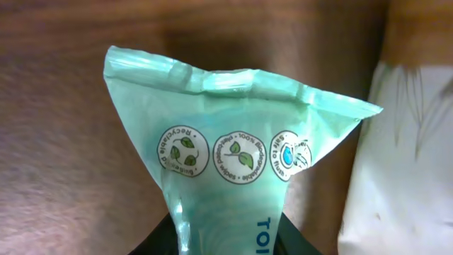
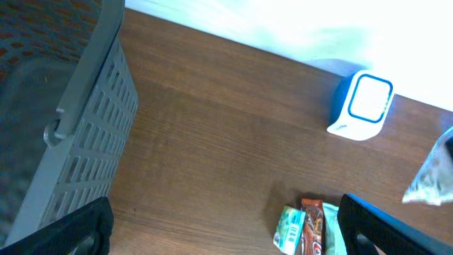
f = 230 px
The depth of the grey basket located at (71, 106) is 17.2 centimetres.
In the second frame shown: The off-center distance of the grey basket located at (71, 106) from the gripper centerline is 11.8 centimetres left.
